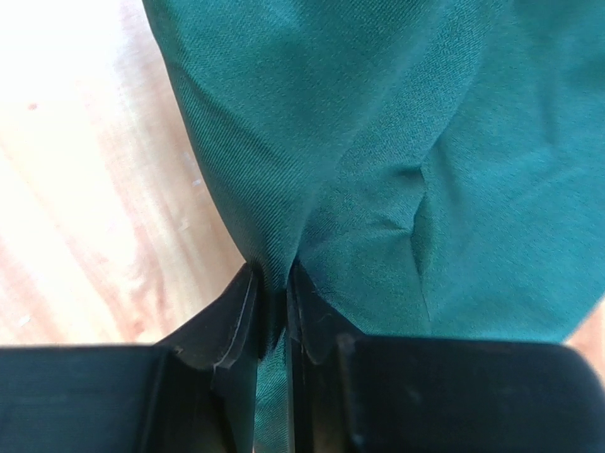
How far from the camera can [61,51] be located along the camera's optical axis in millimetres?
117

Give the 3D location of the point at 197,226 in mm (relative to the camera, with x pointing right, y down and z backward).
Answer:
(-39, 0, -147)

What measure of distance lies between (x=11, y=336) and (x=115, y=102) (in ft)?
0.319

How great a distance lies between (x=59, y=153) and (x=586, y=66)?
19.5cm

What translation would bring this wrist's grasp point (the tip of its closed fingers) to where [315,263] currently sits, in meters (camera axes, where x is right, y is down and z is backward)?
(0.017, -0.003, -0.005)

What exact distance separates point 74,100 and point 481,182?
5.98 inches

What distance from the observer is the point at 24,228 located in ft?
0.433

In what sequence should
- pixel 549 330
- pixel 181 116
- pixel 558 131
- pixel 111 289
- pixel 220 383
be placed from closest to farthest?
1. pixel 220 383
2. pixel 181 116
3. pixel 111 289
4. pixel 558 131
5. pixel 549 330

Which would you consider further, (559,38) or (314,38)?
(559,38)

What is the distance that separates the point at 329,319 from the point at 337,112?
2.89 inches

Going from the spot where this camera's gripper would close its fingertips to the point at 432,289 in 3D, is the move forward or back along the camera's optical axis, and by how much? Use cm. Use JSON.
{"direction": "forward", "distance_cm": 3.1}

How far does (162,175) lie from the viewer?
0.452 feet

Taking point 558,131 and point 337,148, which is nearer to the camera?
point 337,148

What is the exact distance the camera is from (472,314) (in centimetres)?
19.1

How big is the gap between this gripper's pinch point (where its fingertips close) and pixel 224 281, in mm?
21

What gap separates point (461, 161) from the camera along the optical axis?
0.163 m

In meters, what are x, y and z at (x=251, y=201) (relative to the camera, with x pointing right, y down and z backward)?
(-0.016, -0.008, -0.125)

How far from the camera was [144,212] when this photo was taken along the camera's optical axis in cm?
14.1

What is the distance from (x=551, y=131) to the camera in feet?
0.554

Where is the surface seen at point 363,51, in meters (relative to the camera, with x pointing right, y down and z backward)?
(0.020, -0.057, -0.134)

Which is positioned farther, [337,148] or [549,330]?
[549,330]

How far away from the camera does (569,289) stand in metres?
0.199

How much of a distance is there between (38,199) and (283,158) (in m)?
0.084

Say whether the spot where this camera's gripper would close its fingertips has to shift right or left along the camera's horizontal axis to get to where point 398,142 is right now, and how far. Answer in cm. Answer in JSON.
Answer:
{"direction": "right", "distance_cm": 4.7}

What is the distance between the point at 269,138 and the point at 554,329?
0.173 m

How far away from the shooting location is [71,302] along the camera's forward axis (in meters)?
0.145

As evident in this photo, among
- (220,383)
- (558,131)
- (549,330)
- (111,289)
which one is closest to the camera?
(220,383)
